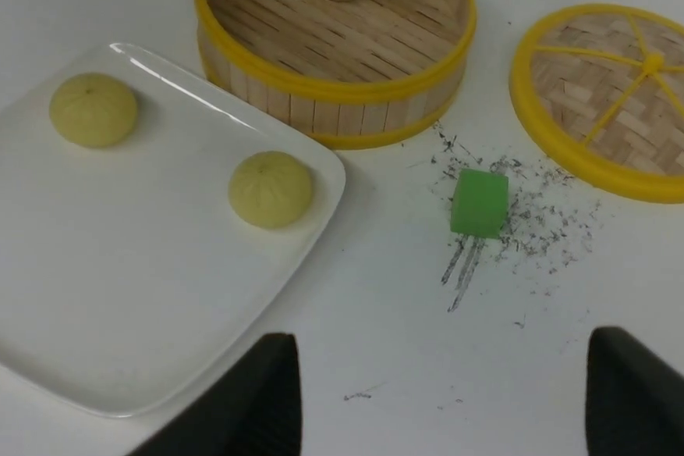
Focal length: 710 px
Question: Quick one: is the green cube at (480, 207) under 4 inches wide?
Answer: Yes

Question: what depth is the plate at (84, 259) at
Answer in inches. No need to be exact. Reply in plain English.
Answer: 18 inches or so.

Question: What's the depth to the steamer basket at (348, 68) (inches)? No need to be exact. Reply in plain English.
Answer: 22 inches.

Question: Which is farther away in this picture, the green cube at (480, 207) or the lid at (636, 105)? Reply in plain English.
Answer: The lid is further.

